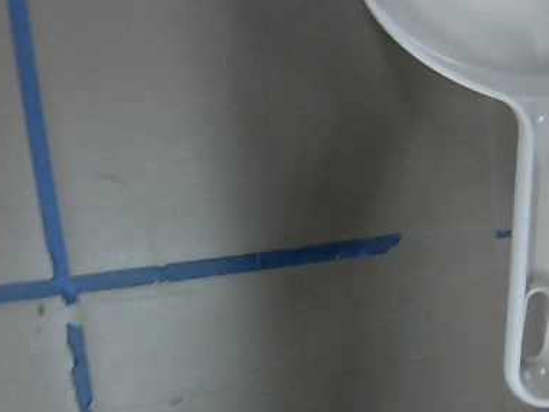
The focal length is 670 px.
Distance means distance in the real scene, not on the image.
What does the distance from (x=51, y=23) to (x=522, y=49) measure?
24.5 centimetres

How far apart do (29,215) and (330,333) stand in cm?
17.6

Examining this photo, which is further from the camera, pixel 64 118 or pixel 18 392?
pixel 18 392

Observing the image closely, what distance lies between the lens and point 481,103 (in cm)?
35.2

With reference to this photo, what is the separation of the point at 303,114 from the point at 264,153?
0.029 m

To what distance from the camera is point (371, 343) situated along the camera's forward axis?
0.373 metres

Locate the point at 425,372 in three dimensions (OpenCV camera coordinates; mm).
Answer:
(86, 94, 375)

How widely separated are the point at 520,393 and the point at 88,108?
252 millimetres

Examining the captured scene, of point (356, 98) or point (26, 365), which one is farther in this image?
point (26, 365)

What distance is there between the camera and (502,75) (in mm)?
338

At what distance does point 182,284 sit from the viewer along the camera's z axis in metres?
0.369

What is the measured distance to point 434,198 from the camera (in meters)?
0.360

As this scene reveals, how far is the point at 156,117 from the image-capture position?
356mm

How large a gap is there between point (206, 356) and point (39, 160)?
139mm

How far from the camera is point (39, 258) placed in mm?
369

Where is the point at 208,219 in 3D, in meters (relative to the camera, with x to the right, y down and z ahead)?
(-0.036, 0.007, 0.364)

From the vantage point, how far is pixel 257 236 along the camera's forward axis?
365 mm

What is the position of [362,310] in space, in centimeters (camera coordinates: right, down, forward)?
(4.9, 5.8, 37.0)

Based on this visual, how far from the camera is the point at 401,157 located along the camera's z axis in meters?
0.357

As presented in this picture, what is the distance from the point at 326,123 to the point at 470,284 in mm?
120
